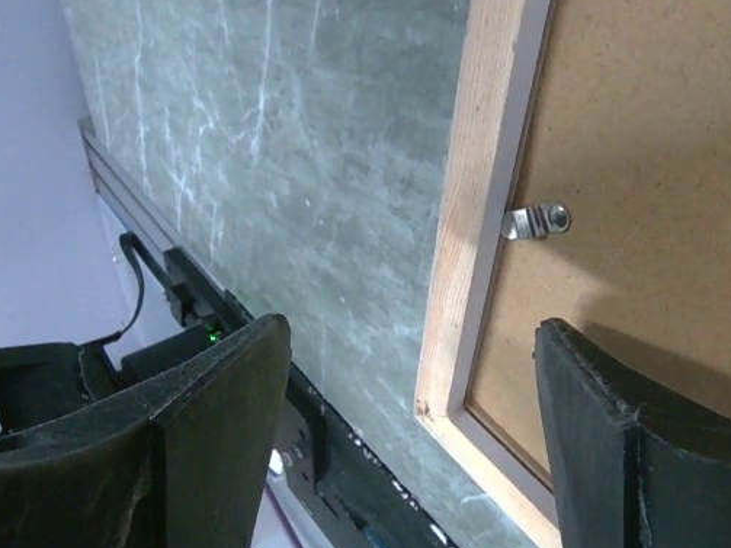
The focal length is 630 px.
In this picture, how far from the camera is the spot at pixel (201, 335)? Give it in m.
The depth of the spot at pixel (201, 335) is 0.411 meters.

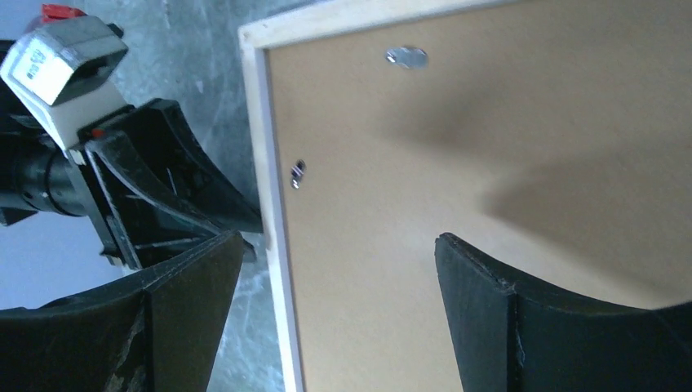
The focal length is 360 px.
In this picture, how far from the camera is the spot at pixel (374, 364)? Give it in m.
The depth of the spot at pixel (374, 364) is 0.246 meters.

